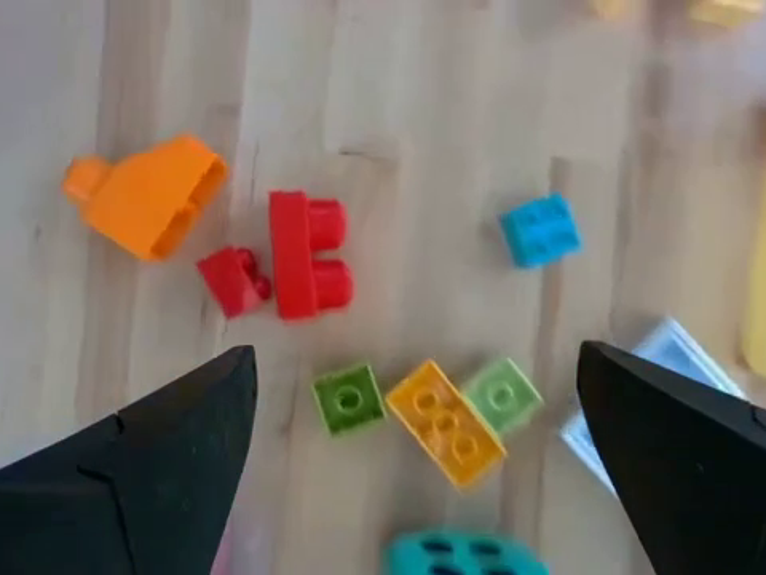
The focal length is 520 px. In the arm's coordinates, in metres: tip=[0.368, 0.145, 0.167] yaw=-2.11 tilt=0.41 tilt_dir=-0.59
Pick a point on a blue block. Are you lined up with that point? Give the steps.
Blue block: pixel (540, 232)
Where the gripper would land: (393, 336)
Offset right in the image ≈ 0.077 m
Offset up in the image ≈ 0.056 m
Image right, in the arm's axes = (cos(yaw), sin(yaw)) = (cos(-2.11), sin(-2.11)) = (-0.513, -0.858)
Image up, in the arm's axes = (-sin(yaw), cos(yaw)) = (0.858, -0.513)
Move = offset right × image right + offset up × image up = 0.077 × (-0.513, -0.858) + 0.056 × (0.858, -0.513) = (0.009, -0.095) m
Goal = tip + move = (0.368, 0.145) + (0.009, -0.095) = (0.377, 0.050) m
Length of the move = √(0.009² + (-0.095)²) = 0.095 m
Lined up (within 0.02 m)? 0.095 ≥ 0.02, so no
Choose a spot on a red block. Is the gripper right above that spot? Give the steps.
Red block: pixel (307, 221)
Where the gripper would land: (393, 336)
Offset right in the image ≈ -0.045 m
Offset up in the image ≈ 0.057 m
Image right, in the arm's axes = (cos(yaw), sin(yaw)) = (cos(-2.11), sin(-2.11)) = (-0.513, -0.858)
Image up, in the arm's axes = (-sin(yaw), cos(yaw)) = (0.858, -0.513)
Move = offset right × image right + offset up × image up = -0.045 × (-0.513, -0.858) + 0.057 × (0.858, -0.513) = (0.072, 0.009) m
Goal = tip + move = (0.368, 0.145) + (0.072, 0.009) = (0.440, 0.154) m
Length of the move = √(0.072² + 0.009²) = 0.073 m
Lined up (within 0.02 m)? 0.073 ≥ 0.02, so no
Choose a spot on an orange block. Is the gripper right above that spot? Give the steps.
Orange block: pixel (144, 197)
Where the gripper would land: (393, 336)
Offset right in the image ≈ -0.122 m
Offset up in the image ≈ 0.068 m
Image right, in the arm's axes = (cos(yaw), sin(yaw)) = (cos(-2.11), sin(-2.11)) = (-0.513, -0.858)
Image up, in the arm's axes = (-sin(yaw), cos(yaw)) = (0.858, -0.513)
Move = offset right × image right + offset up × image up = -0.122 × (-0.513, -0.858) + 0.068 × (0.858, -0.513) = (0.121, 0.070) m
Goal = tip + move = (0.368, 0.145) + (0.121, 0.070) = (0.489, 0.215) m
Length of the move = √(0.121² + 0.070²) = 0.140 m
Lined up (within 0.02 m)? 0.140 ≥ 0.02, so no
